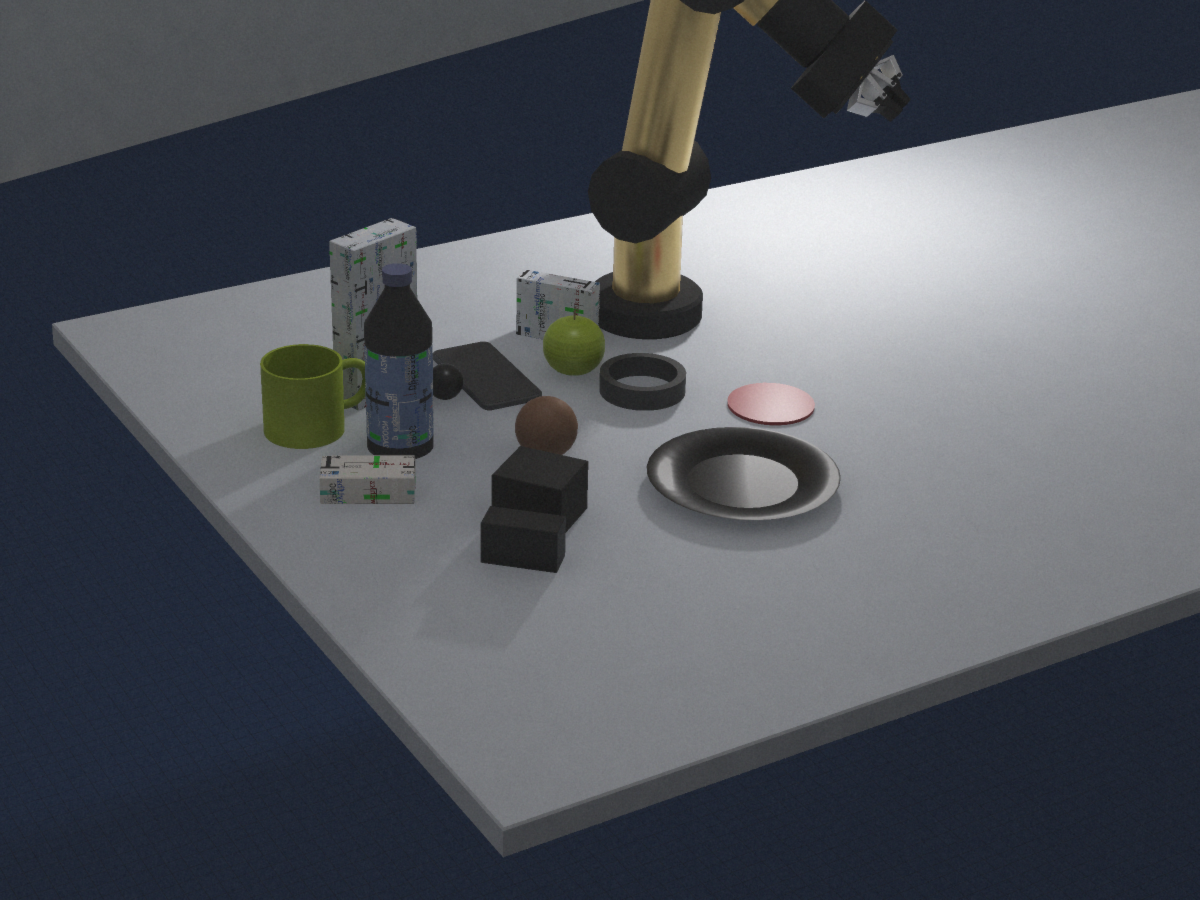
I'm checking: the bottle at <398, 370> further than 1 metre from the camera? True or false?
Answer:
True
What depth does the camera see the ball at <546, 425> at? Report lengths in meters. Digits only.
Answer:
2.31
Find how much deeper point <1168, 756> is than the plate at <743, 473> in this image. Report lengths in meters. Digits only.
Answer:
1.19
